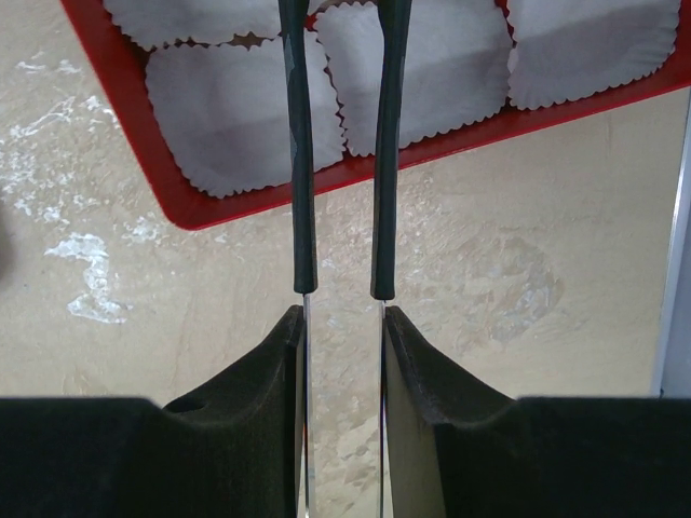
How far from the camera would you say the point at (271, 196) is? Somewhere near 8.4 inches.
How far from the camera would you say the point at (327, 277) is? Somewhere near 11.1 inches.
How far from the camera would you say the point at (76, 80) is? Somewhere near 8.9 inches.
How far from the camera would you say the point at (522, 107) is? Somewhere near 8.7 inches.
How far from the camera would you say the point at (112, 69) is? Somewhere near 7.3 inches.
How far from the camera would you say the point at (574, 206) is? Somewhere near 10.8 inches.
